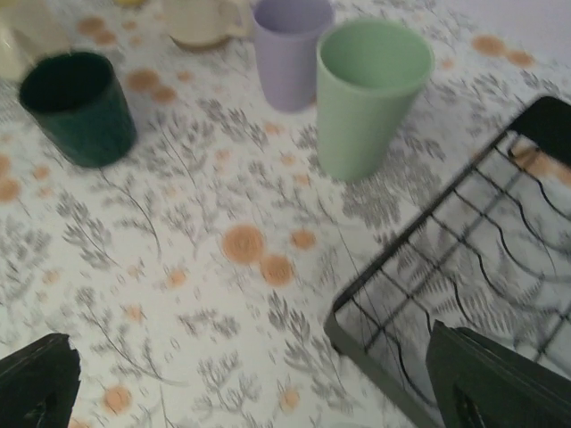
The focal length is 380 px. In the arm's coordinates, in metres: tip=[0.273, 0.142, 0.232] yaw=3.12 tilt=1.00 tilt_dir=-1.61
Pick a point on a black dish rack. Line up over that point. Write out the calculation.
Black dish rack: pixel (492, 293)
Going straight down, the gripper lands at: (260, 419)
Gap right in the picture: about 0.197 m
Gap up in the picture: about 0.094 m
Picture right, in the arm's axes = (cos(yaw), sin(yaw)) = (cos(3.12), sin(3.12)) = (-1.000, 0.022)
Picture up, in the arm's axes = (-sin(yaw), cos(yaw)) = (-0.022, -1.000)
Move = gap right * picture right + gap up * picture up = 0.197 * (-1.000, 0.022) + 0.094 * (-0.022, -1.000) = (-0.199, -0.090) m
New position = tip + move = (0.273, 0.142) + (-0.199, -0.090) = (0.074, 0.052) m
Distance to move = sqrt((-0.199)^2 + (-0.090)^2) = 0.218 m
Already lined up (within 0.02 m)? 0.218 >= 0.02, so no
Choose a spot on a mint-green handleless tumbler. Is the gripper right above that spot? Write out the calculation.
Mint-green handleless tumbler: pixel (376, 60)
Going straight down, the gripper lands at: (260, 419)
Gap right in the picture: about 0.101 m
Gap up in the picture: about 0.269 m
Picture right, in the arm's axes = (cos(yaw), sin(yaw)) = (cos(3.12), sin(3.12)) = (-1.000, 0.022)
Picture up, in the arm's axes = (-sin(yaw), cos(yaw)) = (-0.022, -1.000)
Move = gap right * picture right + gap up * picture up = 0.101 * (-1.000, 0.022) + 0.269 * (-0.022, -1.000) = (-0.107, -0.267) m
New position = tip + move = (0.273, 0.142) + (-0.107, -0.267) = (0.166, -0.125) m
Distance to move = sqrt((-0.107)^2 + (-0.267)^2) = 0.288 m
Lined up (within 0.02 m)? 0.288 >= 0.02, so no
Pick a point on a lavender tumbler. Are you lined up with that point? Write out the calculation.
Lavender tumbler: pixel (292, 21)
Going straight down, the gripper lands at: (260, 419)
Gap right in the picture: about 0.034 m
Gap up in the picture: about 0.360 m
Picture right, in the arm's axes = (cos(yaw), sin(yaw)) = (cos(3.12), sin(3.12)) = (-1.000, 0.022)
Picture up, in the arm's axes = (-sin(yaw), cos(yaw)) = (-0.022, -1.000)
Move = gap right * picture right + gap up * picture up = 0.034 * (-1.000, 0.022) + 0.360 * (-0.022, -1.000) = (-0.042, -0.359) m
New position = tip + move = (0.273, 0.142) + (-0.042, -0.359) = (0.231, -0.217) m
Distance to move = sqrt((-0.042)^2 + (-0.359)^2) = 0.361 m
Lined up (within 0.02 m)? 0.361 >= 0.02, so no
